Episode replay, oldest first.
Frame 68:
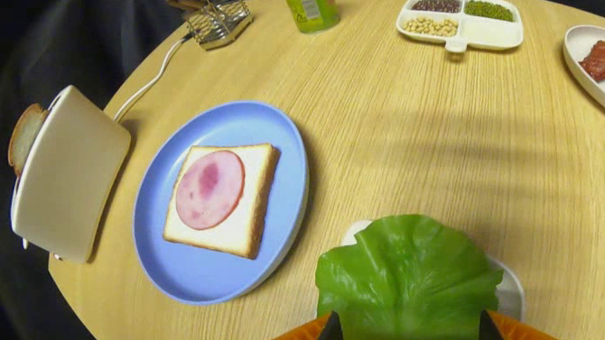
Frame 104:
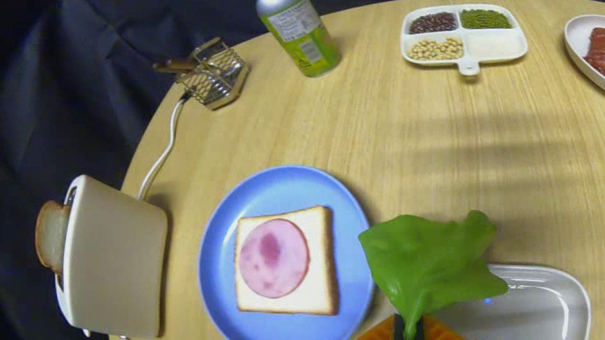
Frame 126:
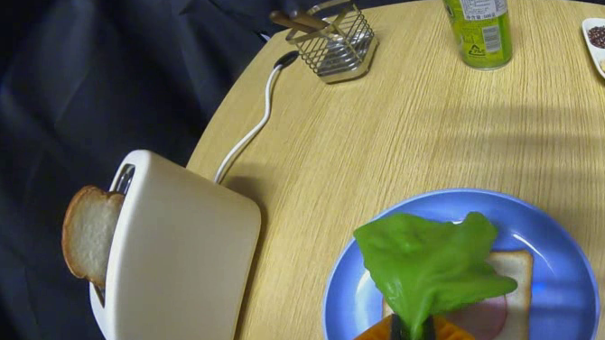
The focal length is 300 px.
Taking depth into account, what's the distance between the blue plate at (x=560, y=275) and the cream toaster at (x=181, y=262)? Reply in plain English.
Estimated: 31 centimeters.
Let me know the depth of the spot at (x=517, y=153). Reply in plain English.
About 21 centimeters.
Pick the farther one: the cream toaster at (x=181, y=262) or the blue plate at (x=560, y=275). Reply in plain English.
I think the cream toaster.
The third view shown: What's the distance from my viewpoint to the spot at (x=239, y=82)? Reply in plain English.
Its depth is about 62 centimeters.
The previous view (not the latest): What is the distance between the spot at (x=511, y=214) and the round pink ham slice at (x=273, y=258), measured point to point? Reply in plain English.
21 centimeters or so.
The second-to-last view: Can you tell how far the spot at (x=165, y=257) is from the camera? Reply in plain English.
It's about 40 centimeters away.
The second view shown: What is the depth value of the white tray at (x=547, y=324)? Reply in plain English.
Roughly 13 centimeters.
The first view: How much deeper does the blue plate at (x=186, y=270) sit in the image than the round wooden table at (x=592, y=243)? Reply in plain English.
The gap is 12 centimeters.
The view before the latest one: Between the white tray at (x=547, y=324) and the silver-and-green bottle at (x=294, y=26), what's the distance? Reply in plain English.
Around 42 centimeters.
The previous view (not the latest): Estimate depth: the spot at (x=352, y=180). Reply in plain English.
Somewhere near 29 centimeters.
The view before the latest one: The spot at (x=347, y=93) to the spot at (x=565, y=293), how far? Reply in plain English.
Roughly 34 centimeters.
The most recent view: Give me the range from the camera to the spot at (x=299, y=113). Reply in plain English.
42 centimeters, roughly.
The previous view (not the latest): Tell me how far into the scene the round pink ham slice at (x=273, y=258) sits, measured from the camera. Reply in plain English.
It's roughly 26 centimeters from the lens.
